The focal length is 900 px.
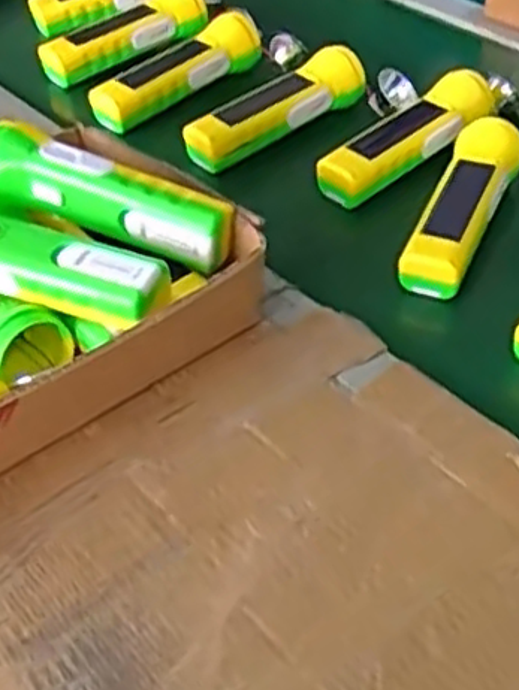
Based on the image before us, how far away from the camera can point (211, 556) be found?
1.510ft

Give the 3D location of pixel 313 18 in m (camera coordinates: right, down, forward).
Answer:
(0.060, -0.363, 1.001)

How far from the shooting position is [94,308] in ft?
1.711

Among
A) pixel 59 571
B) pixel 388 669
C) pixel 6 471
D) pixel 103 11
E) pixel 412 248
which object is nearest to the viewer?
pixel 388 669

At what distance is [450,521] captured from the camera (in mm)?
465

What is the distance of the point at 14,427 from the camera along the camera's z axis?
48.8cm

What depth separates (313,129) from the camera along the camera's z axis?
2.492 ft

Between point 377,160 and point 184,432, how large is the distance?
271 millimetres

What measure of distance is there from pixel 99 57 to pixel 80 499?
508 millimetres

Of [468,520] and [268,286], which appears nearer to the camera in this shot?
[468,520]

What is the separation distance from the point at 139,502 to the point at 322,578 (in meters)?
0.108

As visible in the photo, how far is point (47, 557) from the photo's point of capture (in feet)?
1.531

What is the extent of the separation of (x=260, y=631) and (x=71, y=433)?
0.168 meters

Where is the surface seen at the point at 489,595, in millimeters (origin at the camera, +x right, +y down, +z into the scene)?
(113, 123, 433)

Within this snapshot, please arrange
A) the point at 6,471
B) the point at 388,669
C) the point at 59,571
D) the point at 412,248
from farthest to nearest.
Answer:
the point at 412,248 → the point at 6,471 → the point at 59,571 → the point at 388,669

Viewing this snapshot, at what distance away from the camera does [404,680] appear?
15.89 inches

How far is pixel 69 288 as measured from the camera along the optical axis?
51.6 centimetres

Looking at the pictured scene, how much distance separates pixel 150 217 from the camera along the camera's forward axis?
1.801 ft

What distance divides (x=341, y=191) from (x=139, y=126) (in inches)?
8.64

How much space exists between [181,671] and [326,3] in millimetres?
795

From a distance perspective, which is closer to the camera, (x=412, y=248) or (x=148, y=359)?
(x=148, y=359)

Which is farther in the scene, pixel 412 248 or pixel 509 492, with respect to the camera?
pixel 412 248

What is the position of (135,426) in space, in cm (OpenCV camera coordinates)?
(-7.2, 4.7, 52.9)
